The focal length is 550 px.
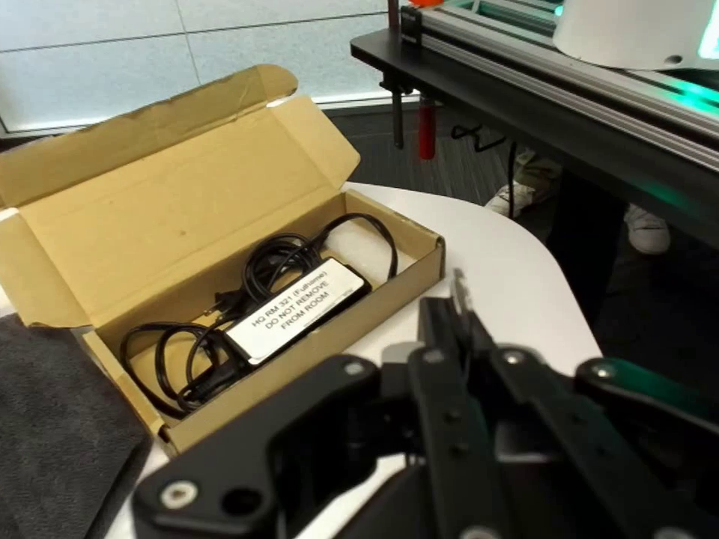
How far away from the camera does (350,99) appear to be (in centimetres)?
259.1

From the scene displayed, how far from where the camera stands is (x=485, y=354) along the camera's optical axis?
132 millimetres

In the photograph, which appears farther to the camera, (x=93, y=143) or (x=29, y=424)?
(x=93, y=143)

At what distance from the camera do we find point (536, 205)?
72.11 inches

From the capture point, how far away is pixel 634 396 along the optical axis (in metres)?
0.11

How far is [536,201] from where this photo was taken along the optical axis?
6.007 feet

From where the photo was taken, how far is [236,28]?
2356 millimetres

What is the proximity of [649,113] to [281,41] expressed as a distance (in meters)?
2.23

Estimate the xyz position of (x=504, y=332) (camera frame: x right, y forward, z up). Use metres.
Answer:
(0.112, 0.430, -0.049)

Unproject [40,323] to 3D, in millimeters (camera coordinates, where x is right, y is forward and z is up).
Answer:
(-230, 387, -39)

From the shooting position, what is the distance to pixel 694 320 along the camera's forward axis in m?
1.41

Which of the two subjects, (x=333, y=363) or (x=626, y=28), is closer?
(x=333, y=363)

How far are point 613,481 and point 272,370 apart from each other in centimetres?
31.0

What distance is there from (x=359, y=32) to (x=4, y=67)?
1.60m

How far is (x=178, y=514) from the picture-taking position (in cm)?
8.0

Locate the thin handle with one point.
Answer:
(460, 291)

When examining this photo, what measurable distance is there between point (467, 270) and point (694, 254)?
1381 millimetres

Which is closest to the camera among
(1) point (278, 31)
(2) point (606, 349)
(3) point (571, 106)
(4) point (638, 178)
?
(4) point (638, 178)
